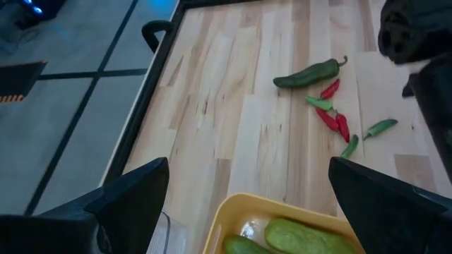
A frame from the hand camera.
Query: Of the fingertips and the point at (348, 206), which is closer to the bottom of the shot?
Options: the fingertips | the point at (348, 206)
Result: the point at (348, 206)
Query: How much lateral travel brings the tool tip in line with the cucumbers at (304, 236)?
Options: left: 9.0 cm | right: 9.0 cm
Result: right: 9.0 cm
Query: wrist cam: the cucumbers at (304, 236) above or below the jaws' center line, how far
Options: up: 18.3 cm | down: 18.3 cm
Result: down: 18.3 cm
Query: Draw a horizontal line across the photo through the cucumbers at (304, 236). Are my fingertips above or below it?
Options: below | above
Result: above
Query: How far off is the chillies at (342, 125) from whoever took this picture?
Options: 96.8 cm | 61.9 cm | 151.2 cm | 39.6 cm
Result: 39.6 cm
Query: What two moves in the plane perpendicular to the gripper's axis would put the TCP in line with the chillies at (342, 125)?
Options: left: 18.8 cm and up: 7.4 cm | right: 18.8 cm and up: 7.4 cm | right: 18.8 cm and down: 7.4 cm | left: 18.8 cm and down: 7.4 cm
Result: right: 18.8 cm and down: 7.4 cm
